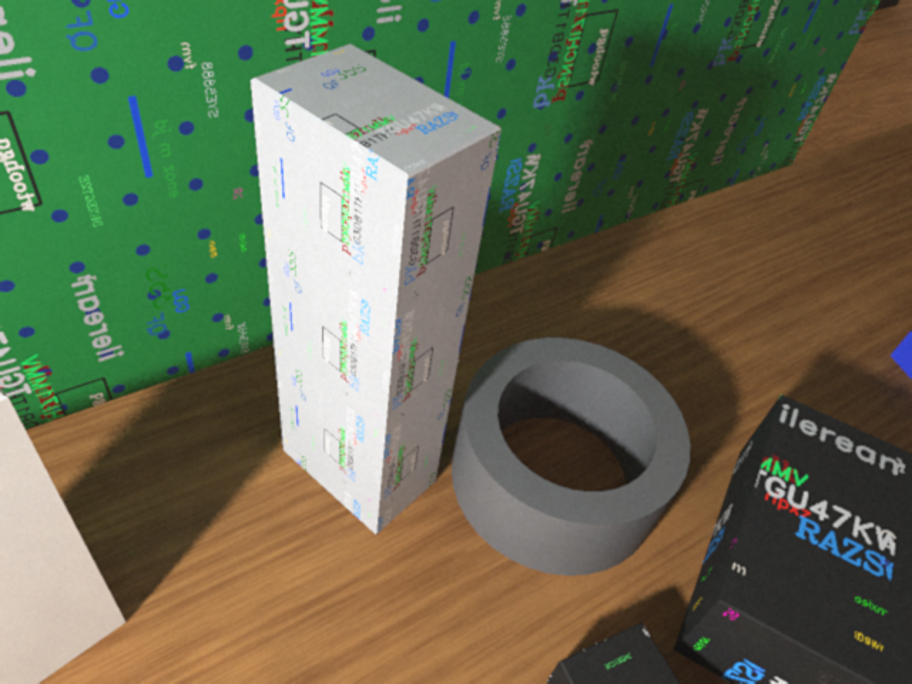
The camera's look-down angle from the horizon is 47 deg.
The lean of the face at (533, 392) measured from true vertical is 0 deg.
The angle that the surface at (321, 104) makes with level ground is 0 deg.
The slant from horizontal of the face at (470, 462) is 89 deg.
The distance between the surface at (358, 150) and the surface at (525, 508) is 0.173 m.
